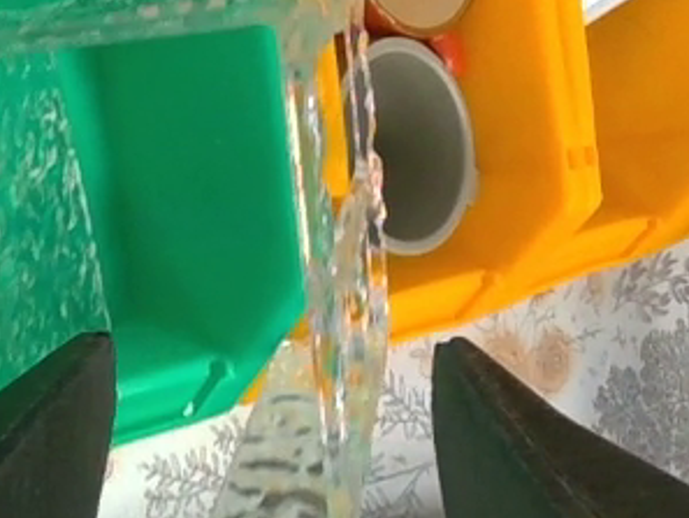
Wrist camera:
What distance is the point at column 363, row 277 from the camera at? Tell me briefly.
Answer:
That's 0.183 meters.
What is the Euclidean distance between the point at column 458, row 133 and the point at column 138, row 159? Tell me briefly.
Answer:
Estimated: 0.107 meters.
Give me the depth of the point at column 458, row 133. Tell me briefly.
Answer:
Somewhere near 0.329 meters.
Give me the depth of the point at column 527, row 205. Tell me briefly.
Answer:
Approximately 0.342 meters.
